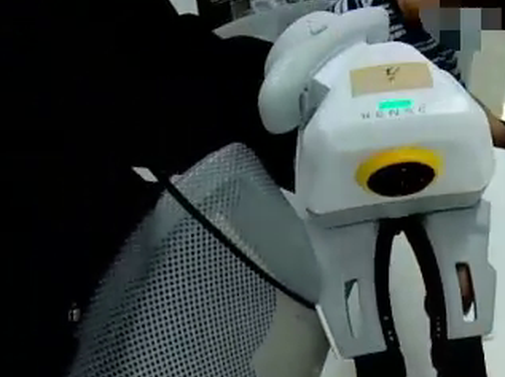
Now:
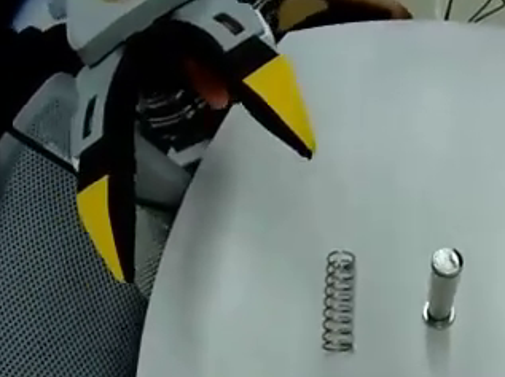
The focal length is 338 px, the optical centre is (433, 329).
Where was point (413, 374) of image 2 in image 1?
out of view
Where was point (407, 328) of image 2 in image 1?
out of view
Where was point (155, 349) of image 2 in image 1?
out of view
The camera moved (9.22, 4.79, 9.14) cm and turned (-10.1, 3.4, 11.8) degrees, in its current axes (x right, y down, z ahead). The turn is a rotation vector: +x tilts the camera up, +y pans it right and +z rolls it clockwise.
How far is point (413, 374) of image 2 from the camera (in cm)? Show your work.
Same point in image 1: out of view, so can't triangulate
Depth ≈ 16.7 cm
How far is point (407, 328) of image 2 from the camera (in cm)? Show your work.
Same point in image 1: out of view, so can't triangulate
Depth ≈ 17.5 cm
